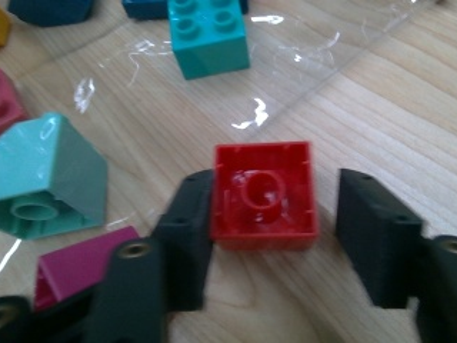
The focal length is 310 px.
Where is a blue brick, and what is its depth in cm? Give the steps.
Pixel: (206, 20)
Endpoints: (171, 41), (245, 30)
Apparent size = √((245 - 171)² + (41 - 30)²) = 75 px
Actual size ≈ 3.1 cm
Distance = focal length × actual size / apparent size = 310 × 3.1 / 75 = 12.8 cm
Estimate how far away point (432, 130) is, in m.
0.12
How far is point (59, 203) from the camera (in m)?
0.11
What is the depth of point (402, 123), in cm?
12.6
